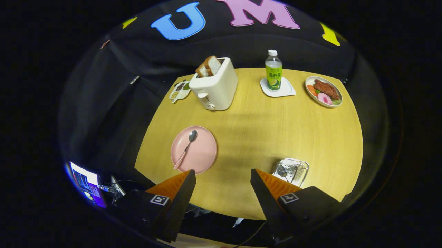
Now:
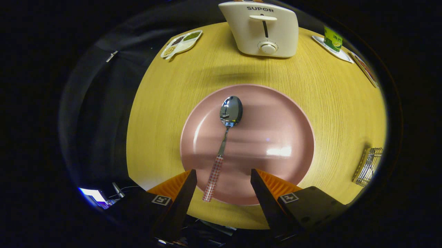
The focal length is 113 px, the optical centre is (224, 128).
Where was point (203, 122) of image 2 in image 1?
[181, 139]
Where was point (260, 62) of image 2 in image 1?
[212, 113]
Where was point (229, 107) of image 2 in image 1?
[192, 135]
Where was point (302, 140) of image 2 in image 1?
[214, 148]
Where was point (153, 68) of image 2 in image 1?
[164, 104]
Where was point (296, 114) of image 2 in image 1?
[213, 137]
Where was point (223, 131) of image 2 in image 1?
[188, 142]
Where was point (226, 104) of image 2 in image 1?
[190, 132]
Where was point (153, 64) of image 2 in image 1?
[164, 101]
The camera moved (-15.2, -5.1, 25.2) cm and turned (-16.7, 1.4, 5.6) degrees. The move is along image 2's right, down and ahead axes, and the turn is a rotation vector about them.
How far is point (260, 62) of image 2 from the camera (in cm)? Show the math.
In image 1: (212, 113)
Lens distortion: too large to triangulate
Estimated depth ≈ 18.3 cm
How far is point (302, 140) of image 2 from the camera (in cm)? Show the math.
In image 1: (214, 148)
Lens distortion: too large to triangulate
Estimated depth ≈ 13.6 cm
